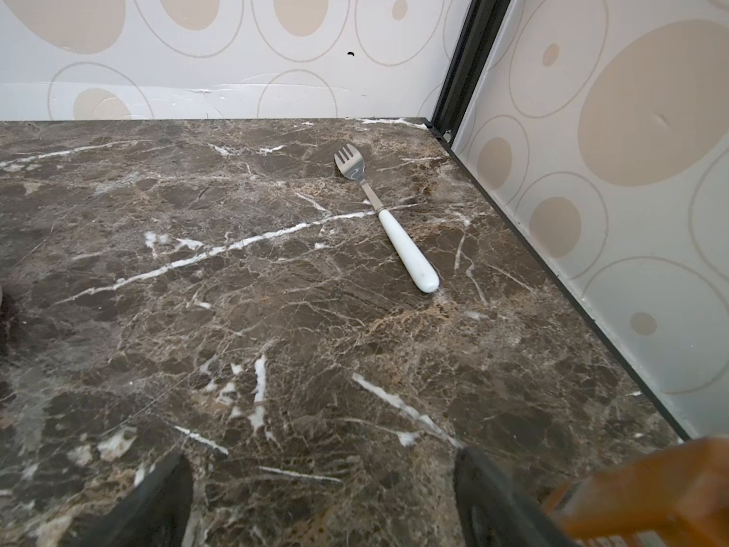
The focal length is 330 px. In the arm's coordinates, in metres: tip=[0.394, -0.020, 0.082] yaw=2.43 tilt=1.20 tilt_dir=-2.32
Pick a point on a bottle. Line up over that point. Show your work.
Bottle: pixel (687, 510)
Spot straight below the gripper: (306, 513)
Offset right in the image ≈ 0.100 m
Offset up in the image ≈ -0.010 m
Image right, in the arm's axes = (cos(yaw), sin(yaw)) = (cos(2.43), sin(2.43)) = (-0.757, 0.653)
Image up, in the arm's axes = (-sin(yaw), cos(yaw)) = (-0.653, -0.757)
Move = offset right × image right + offset up × image up = 0.100 × (-0.757, 0.653) + (-0.010) × (-0.653, -0.757) = (-0.069, 0.073) m
Target = tip + move = (0.394, -0.020) + (-0.069, 0.073) = (0.325, 0.053) m
Length of the move = √((-0.069)² + 0.073²) = 0.100 m
Already lined up (within 0.02 m)? 0.100 ≥ 0.02, so no
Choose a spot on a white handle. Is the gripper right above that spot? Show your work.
White handle: pixel (422, 273)
Spot straight below the gripper: (306, 513)
Offset right in the image ≈ 0.077 m
Offset up in the image ≈ 0.133 m
Image right, in the arm's axes = (cos(yaw), sin(yaw)) = (cos(2.43), sin(2.43)) = (-0.757, 0.653)
Image up, in the arm's axes = (-sin(yaw), cos(yaw)) = (-0.653, -0.757)
Move = offset right × image right + offset up × image up = 0.077 × (-0.757, 0.653) + 0.133 × (-0.653, -0.757) = (-0.145, -0.050) m
Target = tip + move = (0.394, -0.020) + (-0.145, -0.050) = (0.249, -0.070) m
Length of the move = √((-0.145)² + (-0.050)²) = 0.153 m
Lined up (within 0.02 m)? 0.153 ≥ 0.02, so no
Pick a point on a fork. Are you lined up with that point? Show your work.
Fork: pixel (348, 158)
Spot straight below the gripper: (306, 513)
Offset right in the image ≈ 0.032 m
Offset up in the image ≈ 0.264 m
Image right, in the arm's axes = (cos(yaw), sin(yaw)) = (cos(2.43), sin(2.43)) = (-0.757, 0.653)
Image up, in the arm's axes = (-sin(yaw), cos(yaw)) = (-0.653, -0.757)
Move = offset right × image right + offset up × image up = 0.032 × (-0.757, 0.653) + 0.264 × (-0.653, -0.757) = (-0.197, -0.179) m
Target = tip + move = (0.394, -0.020) + (-0.197, -0.179) = (0.197, -0.199) m
Length of the move = √((-0.197)² + (-0.179)²) = 0.266 m
Lined up (within 0.02 m)? 0.266 ≥ 0.02, so no
